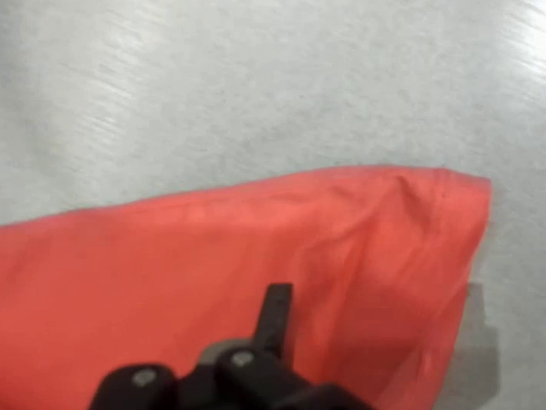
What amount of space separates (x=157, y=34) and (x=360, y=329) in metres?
0.132

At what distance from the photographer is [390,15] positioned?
203mm

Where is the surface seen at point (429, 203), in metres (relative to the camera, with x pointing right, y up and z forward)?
(0.058, 0.001, 0.204)

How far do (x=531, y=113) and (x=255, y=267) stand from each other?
0.119 meters

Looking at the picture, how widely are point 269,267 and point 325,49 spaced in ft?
0.275

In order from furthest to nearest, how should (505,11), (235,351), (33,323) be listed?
(33,323) → (505,11) → (235,351)

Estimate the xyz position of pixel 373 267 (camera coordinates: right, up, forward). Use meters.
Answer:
(0.038, -0.023, 0.208)

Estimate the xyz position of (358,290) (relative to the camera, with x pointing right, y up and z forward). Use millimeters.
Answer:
(32, -33, 209)

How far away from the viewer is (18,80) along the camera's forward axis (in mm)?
219

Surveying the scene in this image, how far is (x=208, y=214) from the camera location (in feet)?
0.712

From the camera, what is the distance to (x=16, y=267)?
226 mm

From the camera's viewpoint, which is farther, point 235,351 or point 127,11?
point 127,11

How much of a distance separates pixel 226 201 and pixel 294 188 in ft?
0.086

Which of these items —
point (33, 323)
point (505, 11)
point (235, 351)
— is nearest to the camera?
point (235, 351)

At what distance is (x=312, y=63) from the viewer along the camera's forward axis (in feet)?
0.681

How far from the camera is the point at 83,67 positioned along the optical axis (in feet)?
0.709

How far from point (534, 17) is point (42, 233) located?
0.199 metres

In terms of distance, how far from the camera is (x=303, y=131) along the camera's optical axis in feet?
0.692

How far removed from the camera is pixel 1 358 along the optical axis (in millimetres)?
230

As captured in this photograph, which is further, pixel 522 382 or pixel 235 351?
pixel 522 382

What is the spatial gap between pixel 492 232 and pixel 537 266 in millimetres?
22

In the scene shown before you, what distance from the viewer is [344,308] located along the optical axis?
0.210 metres

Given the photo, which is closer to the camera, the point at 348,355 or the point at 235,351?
the point at 235,351
